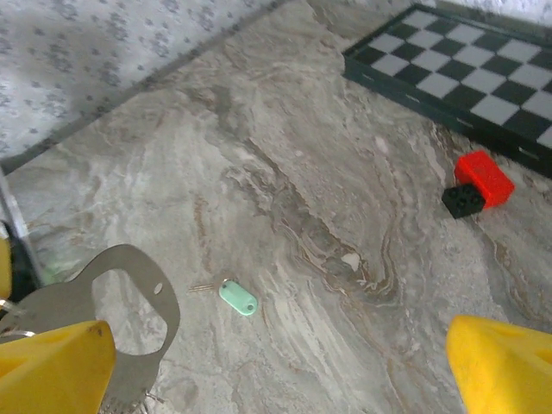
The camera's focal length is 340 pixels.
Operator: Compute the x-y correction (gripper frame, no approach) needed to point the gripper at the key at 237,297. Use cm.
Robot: 4.3 cm left, then 17.5 cm down
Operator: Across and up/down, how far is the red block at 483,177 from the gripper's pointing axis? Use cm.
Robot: 22.7 cm right, then 5.5 cm down
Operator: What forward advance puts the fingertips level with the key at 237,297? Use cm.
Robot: 22.2 cm
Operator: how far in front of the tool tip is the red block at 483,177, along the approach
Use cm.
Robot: 27.6 cm
